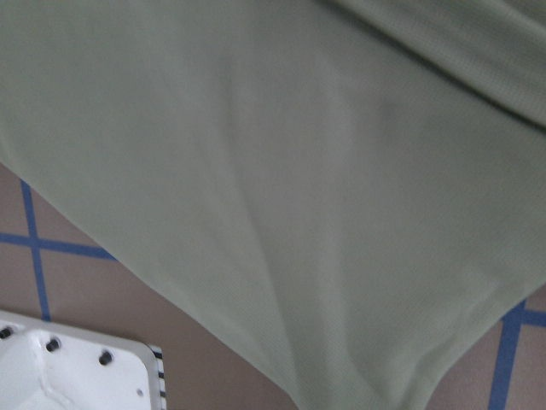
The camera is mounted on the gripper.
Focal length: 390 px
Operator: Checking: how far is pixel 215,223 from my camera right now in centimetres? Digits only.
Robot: 31.0
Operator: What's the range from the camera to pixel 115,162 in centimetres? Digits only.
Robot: 32.6
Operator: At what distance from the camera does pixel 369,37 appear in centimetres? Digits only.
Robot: 23.0
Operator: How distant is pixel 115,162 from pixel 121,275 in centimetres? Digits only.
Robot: 11.0
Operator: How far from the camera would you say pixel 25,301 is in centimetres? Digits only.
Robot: 42.0
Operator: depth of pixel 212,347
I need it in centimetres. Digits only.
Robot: 35.5
